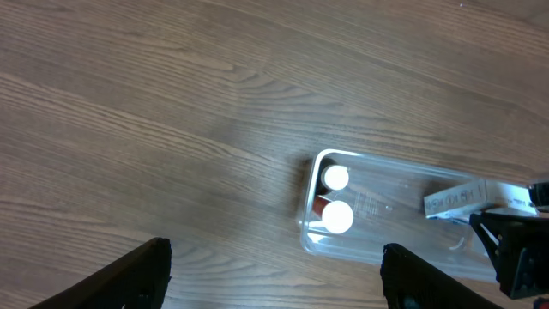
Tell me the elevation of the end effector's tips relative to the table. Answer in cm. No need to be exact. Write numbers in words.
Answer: Thirty-four centimetres
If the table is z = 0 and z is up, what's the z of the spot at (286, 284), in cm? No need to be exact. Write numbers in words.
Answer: Zero centimetres
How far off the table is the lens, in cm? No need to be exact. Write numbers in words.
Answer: Forty-three centimetres
